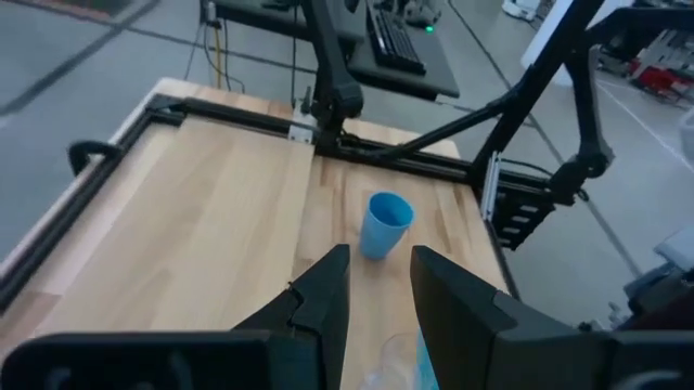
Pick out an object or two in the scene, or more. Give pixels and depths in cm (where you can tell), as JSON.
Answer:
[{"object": "blue cup", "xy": [386, 225]}, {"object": "shelf board", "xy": [185, 226], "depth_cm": 38.1}]

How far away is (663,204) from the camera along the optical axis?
8.910ft

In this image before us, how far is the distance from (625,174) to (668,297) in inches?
88.20

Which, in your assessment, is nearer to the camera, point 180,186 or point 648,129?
point 180,186

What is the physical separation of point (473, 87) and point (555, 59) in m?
2.683

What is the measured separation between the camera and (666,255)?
41.05 inches

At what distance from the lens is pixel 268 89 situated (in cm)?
235.6

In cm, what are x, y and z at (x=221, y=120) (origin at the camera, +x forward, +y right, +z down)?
(72.4, -26.5, -16.2)

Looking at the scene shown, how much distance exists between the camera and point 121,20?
8.735ft

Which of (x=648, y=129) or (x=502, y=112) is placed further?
(x=648, y=129)

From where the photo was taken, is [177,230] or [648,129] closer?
[177,230]

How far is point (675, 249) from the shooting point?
1.023 m

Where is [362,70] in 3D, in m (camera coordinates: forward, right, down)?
(0.972, 0.035, -0.355)

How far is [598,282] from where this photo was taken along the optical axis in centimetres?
192.2

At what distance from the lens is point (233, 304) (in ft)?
1.100

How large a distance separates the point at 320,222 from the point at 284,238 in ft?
0.762

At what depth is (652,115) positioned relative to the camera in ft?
13.488

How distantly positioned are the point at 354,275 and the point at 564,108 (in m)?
3.580
